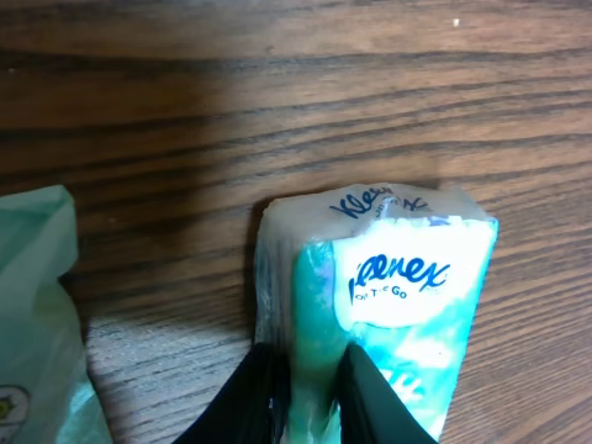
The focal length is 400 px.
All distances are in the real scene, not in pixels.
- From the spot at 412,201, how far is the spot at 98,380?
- About 84 mm
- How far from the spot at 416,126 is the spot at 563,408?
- About 163 mm
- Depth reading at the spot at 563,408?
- About 178 mm
